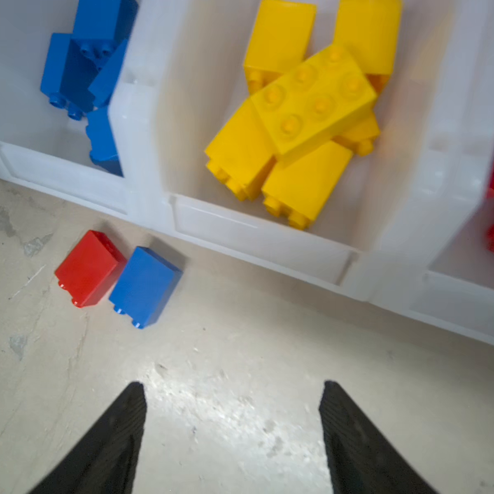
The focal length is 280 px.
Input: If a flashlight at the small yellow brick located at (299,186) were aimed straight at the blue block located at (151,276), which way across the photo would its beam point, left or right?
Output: left
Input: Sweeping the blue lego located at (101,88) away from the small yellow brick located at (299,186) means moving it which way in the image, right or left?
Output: left
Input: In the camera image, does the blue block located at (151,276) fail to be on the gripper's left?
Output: no
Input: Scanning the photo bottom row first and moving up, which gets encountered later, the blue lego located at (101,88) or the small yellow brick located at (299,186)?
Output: the blue lego
